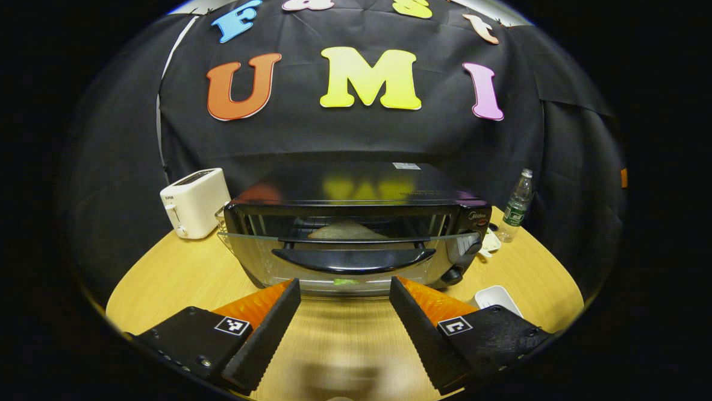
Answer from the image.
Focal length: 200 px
Give the pixel coordinates of a white rectangular box.
(495, 296)
Any curved door handle in view? Reply YES or NO.
YES.
distance from camera to the black electric oven at pixel (356, 186)? [mm]
About 230 millimeters.
What's the distance from my viewpoint to point (483, 167)? [mm]
About 608 millimeters.
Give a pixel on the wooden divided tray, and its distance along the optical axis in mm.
There isn't a wooden divided tray in this view.
